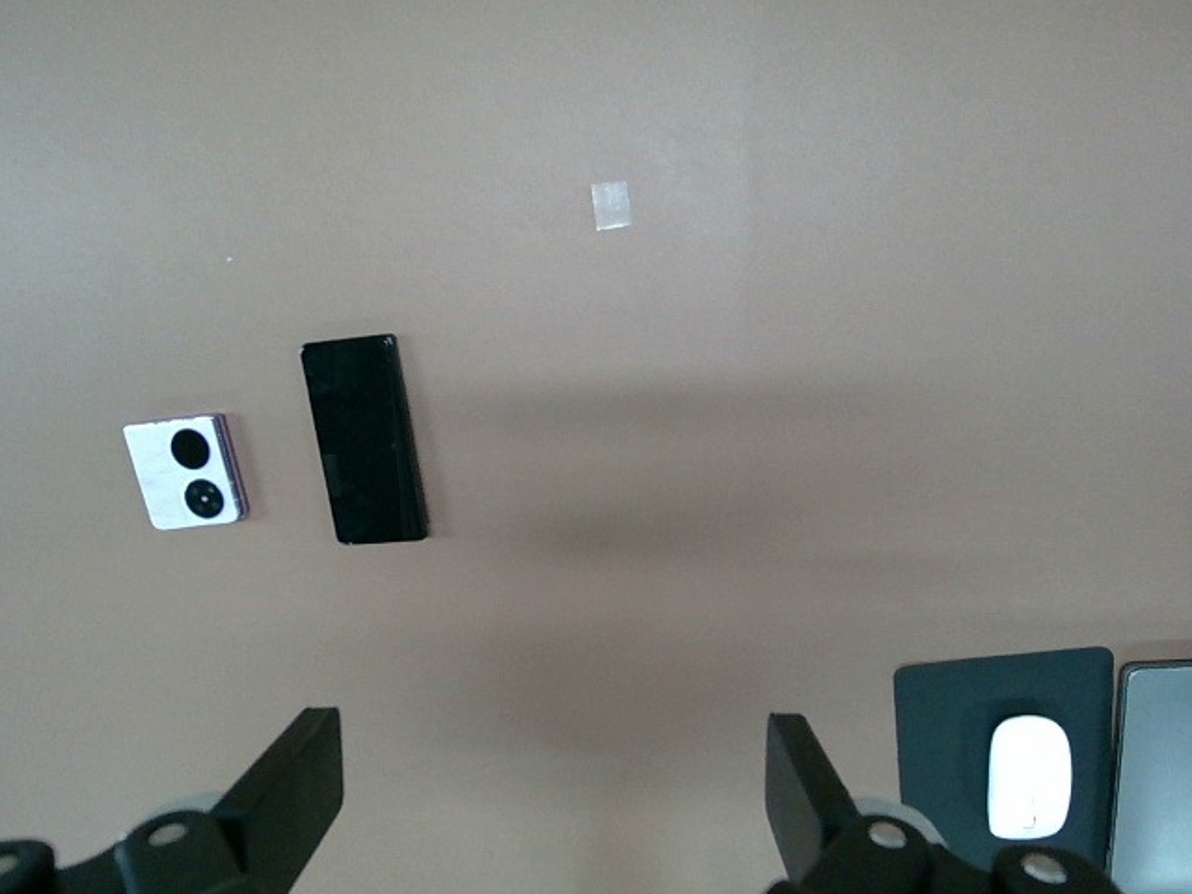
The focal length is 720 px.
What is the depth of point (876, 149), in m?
0.466
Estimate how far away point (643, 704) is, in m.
0.584
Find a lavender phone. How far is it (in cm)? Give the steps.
Location: (187, 474)
Edges: (172, 420), (198, 526)
Apparent span = √((198 - 172)² + (526 - 420)²) = 109 px
Physical span ≈ 8.5 cm
Depth = focal length × physical span / apparent span = 720 × 8.5 / 109 = 56.1 cm
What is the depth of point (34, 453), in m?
0.572
